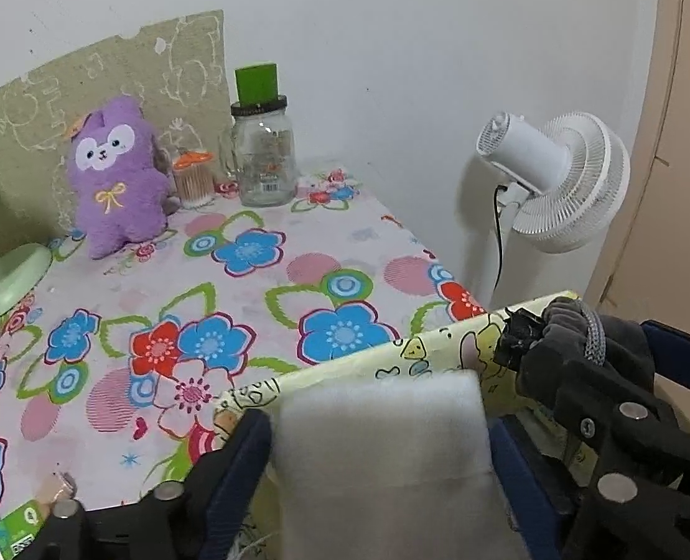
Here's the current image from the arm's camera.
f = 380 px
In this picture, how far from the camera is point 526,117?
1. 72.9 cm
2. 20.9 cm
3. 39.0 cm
1
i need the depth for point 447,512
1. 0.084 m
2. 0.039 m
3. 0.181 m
1
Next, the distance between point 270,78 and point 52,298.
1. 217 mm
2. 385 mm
2
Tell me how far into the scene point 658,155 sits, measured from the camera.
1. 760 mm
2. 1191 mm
1
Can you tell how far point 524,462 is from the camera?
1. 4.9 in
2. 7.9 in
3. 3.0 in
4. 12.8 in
3
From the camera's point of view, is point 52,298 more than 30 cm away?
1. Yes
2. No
1
